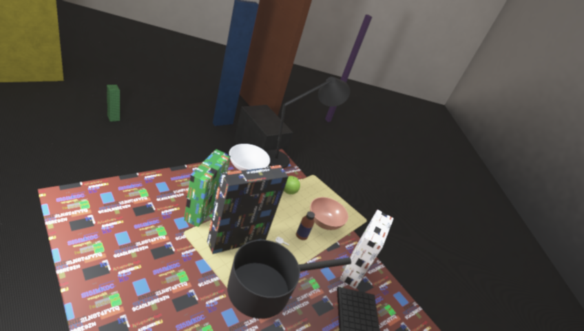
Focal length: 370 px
Report the depth value at the pot @ <267, 277>. [metres] Digits only.
Answer:
1.18
How far from the bowl @ <328, 213> is the point at <261, 263> in metres? Digits only.
Answer:
0.39
How far into the scene is the bowl @ <328, 213>, counting from the camera in metres? Digits only.
Answer:
1.50
What's the distance from my viewpoint to the bottle @ <306, 226> in metres? Digits only.
Answer:
1.31
Length of the straight line joining the point at <32, 248> and the pot @ <267, 277> in metres? Digits only.
Answer:
1.41
From the camera, how far is the point at <359, 294> in metres? Digits only.
Answer:
1.22
Guess how far the point at <32, 248> is from the lens. [metres] Digits only.
Answer:
1.87
When you look at this picture and think about how far things are from the camera, which would you say is nearer, the point at <261, 263> or the point at <184, 171>?
Answer:
point at <261, 263>
